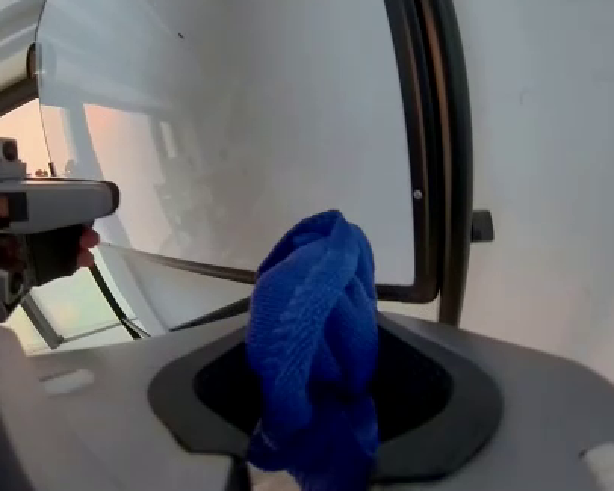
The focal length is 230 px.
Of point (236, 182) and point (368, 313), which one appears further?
point (236, 182)

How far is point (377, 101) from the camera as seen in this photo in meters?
0.13

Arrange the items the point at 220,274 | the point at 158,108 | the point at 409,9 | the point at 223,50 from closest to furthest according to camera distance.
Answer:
1. the point at 409,9
2. the point at 223,50
3. the point at 158,108
4. the point at 220,274

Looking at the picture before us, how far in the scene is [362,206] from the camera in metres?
0.17

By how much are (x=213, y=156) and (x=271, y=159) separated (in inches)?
2.77

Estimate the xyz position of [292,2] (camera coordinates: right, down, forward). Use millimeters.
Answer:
(-14, -170, 106)

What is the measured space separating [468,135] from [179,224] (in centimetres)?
33.7

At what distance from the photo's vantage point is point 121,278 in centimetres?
104.8

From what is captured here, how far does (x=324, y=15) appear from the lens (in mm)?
105

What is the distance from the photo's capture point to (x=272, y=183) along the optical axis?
19.7cm

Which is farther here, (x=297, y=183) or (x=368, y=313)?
(x=297, y=183)

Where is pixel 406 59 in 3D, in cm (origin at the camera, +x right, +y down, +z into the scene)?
(5.8, -10.8, 9.9)

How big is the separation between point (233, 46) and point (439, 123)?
0.17 meters

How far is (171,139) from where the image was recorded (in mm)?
225

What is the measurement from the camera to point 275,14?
0.12m

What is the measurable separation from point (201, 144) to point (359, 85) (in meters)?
0.17

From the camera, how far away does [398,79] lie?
112mm

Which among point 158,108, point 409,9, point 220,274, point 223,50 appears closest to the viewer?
point 409,9

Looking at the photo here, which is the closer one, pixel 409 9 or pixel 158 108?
pixel 409 9

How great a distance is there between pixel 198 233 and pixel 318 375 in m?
0.26

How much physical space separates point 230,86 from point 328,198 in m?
0.13

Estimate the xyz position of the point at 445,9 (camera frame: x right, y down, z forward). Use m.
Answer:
(0.076, -0.125, 0.070)

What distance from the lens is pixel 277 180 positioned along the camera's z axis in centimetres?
19.3
